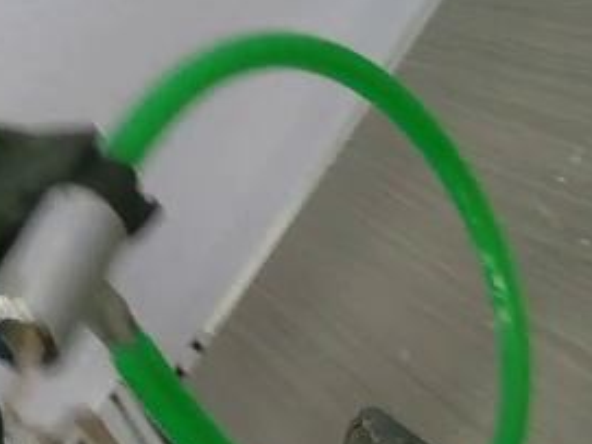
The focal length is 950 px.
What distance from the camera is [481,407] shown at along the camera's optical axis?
1.870 ft

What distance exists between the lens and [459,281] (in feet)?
2.096

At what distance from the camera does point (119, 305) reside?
8.56 inches

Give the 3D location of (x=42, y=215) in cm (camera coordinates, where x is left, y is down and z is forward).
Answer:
(5.9, -0.1, 21.6)

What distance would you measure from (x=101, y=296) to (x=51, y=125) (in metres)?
0.614

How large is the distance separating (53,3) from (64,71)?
5.5 cm

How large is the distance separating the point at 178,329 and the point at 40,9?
32.5 cm

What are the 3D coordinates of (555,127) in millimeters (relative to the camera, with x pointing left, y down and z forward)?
(-167, -59, 647)

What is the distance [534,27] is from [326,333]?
0.875 feet

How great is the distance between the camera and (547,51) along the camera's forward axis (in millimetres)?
695

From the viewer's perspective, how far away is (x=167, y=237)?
2.885ft

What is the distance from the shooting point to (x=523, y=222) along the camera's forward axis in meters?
0.624

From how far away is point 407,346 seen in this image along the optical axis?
64.3 cm

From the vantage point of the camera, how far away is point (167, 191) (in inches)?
34.16

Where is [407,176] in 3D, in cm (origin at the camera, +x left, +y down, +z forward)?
(-8.2, -3.3, 74.1)

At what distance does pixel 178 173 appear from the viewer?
2.841 ft
